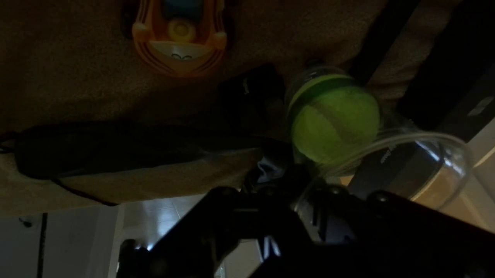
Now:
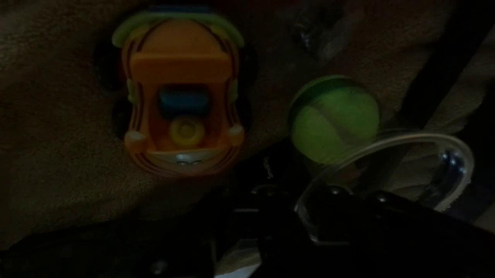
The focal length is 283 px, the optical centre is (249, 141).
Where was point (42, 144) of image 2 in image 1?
[58, 36]
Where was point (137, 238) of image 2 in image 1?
[132, 135]
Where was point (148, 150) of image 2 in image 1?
[150, 40]
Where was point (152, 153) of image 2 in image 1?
[153, 43]
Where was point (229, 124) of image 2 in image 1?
[216, 30]
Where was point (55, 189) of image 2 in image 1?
[64, 82]
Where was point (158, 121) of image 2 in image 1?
[159, 17]
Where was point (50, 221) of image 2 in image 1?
[56, 115]
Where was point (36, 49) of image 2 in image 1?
out of view
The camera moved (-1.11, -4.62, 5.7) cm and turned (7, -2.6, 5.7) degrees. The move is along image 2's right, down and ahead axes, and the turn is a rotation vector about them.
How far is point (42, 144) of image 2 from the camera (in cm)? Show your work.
Match in image 1: (58, 36)
Lens distortion: small
Corrected for the turn = (58, 36) rotated by (-7, 2.6, -5.7) degrees = (75, 94)
Shift in y = 94 - 144 = -50 px
Pixels from centre = 94 - 141 = -47 px
Depth = (focal length · move down - pixels from centre · move ahead) / shift = (283 · (-4.62) - (-47) · 5.7) / (-50) = (-1307.46 - (-267.9)) / (-50) = -1039.56 / (-50) = 20.8 cm
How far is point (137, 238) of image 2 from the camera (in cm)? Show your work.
Match in image 1: (132, 135)
Lens distortion: small
Corrected for the turn = (132, 135) rotated by (-7, 2.6, -5.7) degrees = (148, 180)
Shift in y = 180 - 238 = -58 px
Pixels from centre = 180 - 141 = 39 px
Depth = (focal length · move down - pixels from centre · move ahead) / shift = (283 · (-4.62) - 39 · 5.7) / (-58) = (-1307.46 - 222.3) / (-58) = -1529.76 / (-58) = 26.4 cm
